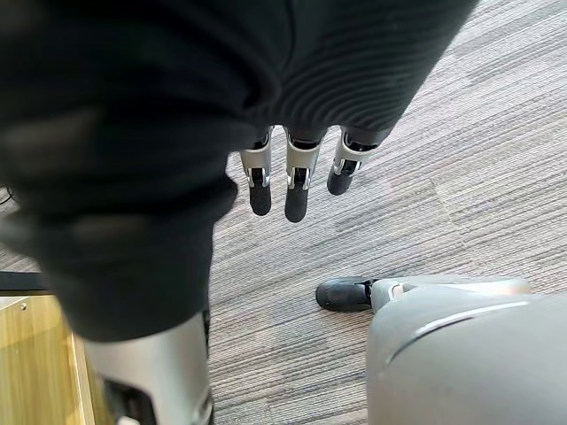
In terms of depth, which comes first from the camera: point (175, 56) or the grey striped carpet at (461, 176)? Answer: point (175, 56)
